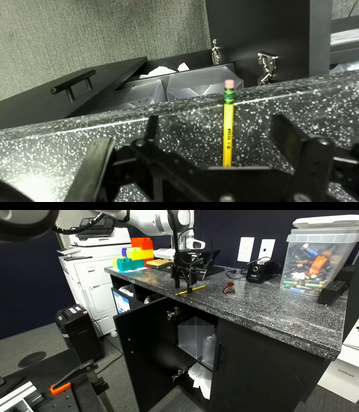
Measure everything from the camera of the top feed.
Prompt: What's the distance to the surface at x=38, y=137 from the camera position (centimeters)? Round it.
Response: 19

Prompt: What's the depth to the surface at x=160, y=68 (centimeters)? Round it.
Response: 86

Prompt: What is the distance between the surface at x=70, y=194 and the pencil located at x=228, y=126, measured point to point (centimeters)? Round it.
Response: 13

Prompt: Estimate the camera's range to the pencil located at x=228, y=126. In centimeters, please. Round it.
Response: 17

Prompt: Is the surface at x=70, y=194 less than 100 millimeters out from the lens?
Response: Yes.

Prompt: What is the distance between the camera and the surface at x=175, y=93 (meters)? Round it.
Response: 0.41

